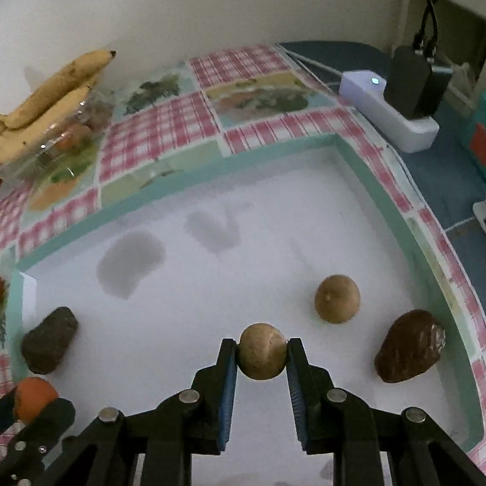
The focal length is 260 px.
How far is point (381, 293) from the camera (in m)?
0.155
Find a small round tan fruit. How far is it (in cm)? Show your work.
Pixel: (261, 356)
Edges: (262, 323), (262, 380)
Size in the image = 380 - 323 = 57 px
True size ≈ 2.4 cm
Distance from the camera = focal length * true size / size in the image = 260 * 2.4 / 57 = 10.9 cm
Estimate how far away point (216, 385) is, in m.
0.082
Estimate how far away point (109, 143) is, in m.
0.232
